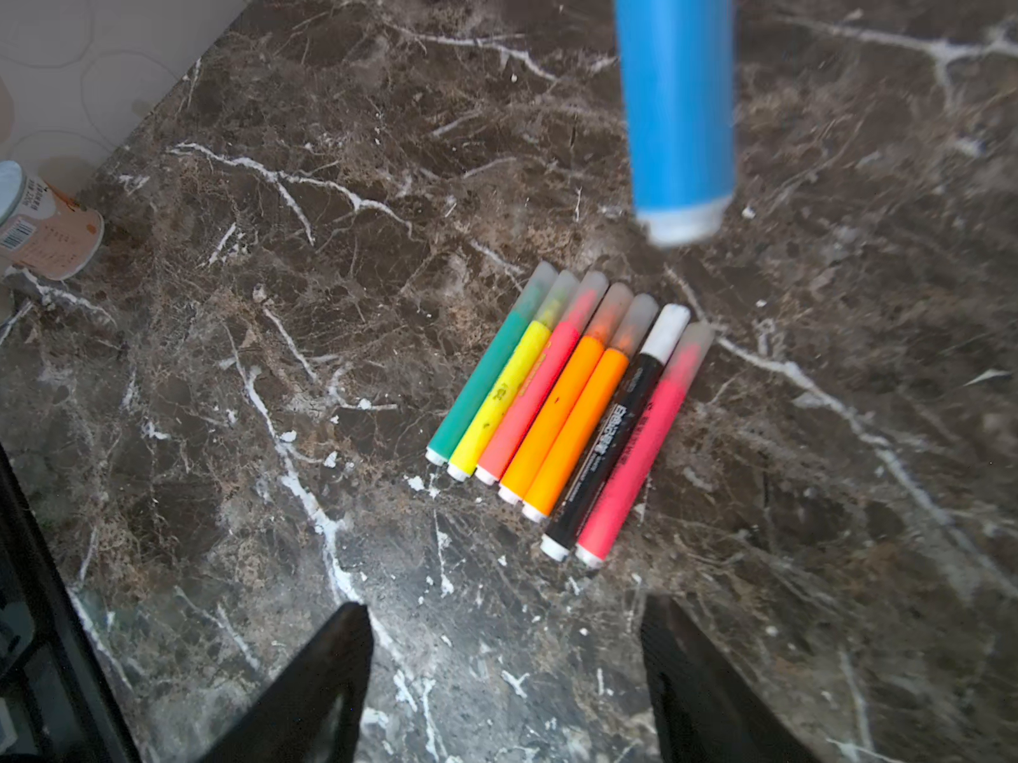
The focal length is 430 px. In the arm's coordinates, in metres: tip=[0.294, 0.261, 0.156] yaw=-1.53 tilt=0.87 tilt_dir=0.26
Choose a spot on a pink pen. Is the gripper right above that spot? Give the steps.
Pink pen: pixel (637, 459)
Going straight down, the gripper lands at: (573, 588)
Offset right in the picture: about 0.037 m
Offset up in the picture: about 0.059 m
Picture right, in the arm's axes = (cos(yaw), sin(yaw)) = (cos(-1.53), sin(-1.53)) = (0.041, -0.999)
Picture up, in the arm's axes = (-sin(yaw), cos(yaw)) = (0.999, 0.041)
Move = offset right * picture right + offset up * picture up = 0.037 * (0.041, -0.999) + 0.059 * (0.999, 0.041) = (0.060, -0.035) m
Target = tip + move = (0.294, 0.261) + (0.060, -0.035) = (0.354, 0.226) m
Distance to move = sqrt(0.060^2 + (-0.035)^2) = 0.069 m
Lined up (within 0.02 m)? 0.069 >= 0.02, so no
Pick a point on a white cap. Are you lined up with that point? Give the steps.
White cap: pixel (675, 313)
Going straight down, the gripper lands at: (573, 588)
Offset right in the picture: about 0.064 m
Offset up in the picture: about 0.132 m
Picture right, in the arm's axes = (cos(yaw), sin(yaw)) = (cos(-1.53), sin(-1.53)) = (0.041, -0.999)
Picture up, in the arm's axes = (-sin(yaw), cos(yaw)) = (0.999, 0.041)
Move = offset right * picture right + offset up * picture up = 0.064 * (0.041, -0.999) + 0.132 * (0.999, 0.041) = (0.134, -0.059) m
Target = tip + move = (0.294, 0.261) + (0.134, -0.059) = (0.428, 0.202) m
Distance to move = sqrt(0.134^2 + (-0.059)^2) = 0.146 m
Lined up (within 0.02 m)? 0.146 >= 0.02, so no
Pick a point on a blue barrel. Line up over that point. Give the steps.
Blue barrel: pixel (700, 173)
Going straight down, the gripper lands at: (573, 588)
Offset right in the picture: about 0.042 m
Offset up in the picture: about 0.065 m
Picture right, in the arm's axes = (cos(yaw), sin(yaw)) = (cos(-1.53), sin(-1.53)) = (0.041, -0.999)
Picture up, in the arm's axes = (-sin(yaw), cos(yaw)) = (0.999, 0.041)
Move = offset right * picture right + offset up * picture up = 0.042 * (0.041, -0.999) + 0.065 * (0.999, 0.041) = (0.067, -0.039) m
Target = tip + move = (0.294, 0.261) + (0.067, -0.039) = (0.361, 0.222) m
Distance to move = sqrt(0.067^2 + (-0.039)^2) = 0.078 m
Lined up before the move (within 0.02 m)? 0.078 >= 0.02, so no
